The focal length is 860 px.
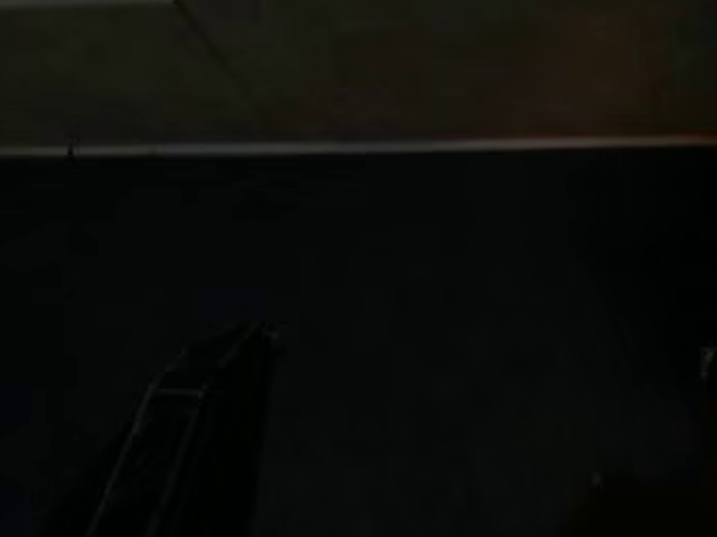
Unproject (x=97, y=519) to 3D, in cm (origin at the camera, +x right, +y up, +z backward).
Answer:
(-2.2, -2.1, -7.4)

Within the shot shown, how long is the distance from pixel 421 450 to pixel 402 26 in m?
0.35

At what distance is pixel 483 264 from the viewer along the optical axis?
0.70m

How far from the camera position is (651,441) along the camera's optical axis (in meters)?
0.65

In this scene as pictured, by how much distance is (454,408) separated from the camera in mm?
689

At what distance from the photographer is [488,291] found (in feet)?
2.29

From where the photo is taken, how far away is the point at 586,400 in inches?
26.24

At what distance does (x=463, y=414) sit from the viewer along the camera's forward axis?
0.69 meters

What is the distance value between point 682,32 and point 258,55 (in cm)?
25.5

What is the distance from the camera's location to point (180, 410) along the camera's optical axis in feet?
0.28

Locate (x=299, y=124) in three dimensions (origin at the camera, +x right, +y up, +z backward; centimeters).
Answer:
(-4.4, 11.1, -65.8)

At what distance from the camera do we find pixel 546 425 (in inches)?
26.39

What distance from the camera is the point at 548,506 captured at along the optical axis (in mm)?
659

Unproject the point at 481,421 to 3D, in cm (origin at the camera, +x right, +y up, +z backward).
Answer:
(10.0, -12.3, -68.3)
